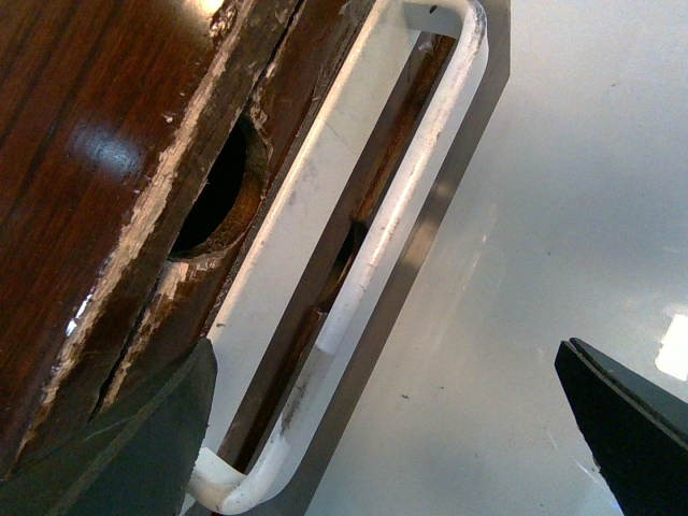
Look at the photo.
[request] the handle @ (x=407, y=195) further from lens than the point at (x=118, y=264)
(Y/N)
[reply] Y
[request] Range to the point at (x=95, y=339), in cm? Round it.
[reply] Looks like 9 centimeters.
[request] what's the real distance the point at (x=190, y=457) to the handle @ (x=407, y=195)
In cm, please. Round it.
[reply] 8 centimeters
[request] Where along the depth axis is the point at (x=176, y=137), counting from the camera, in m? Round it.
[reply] Its depth is about 0.09 meters.
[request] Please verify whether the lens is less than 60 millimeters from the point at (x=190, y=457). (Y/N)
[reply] N
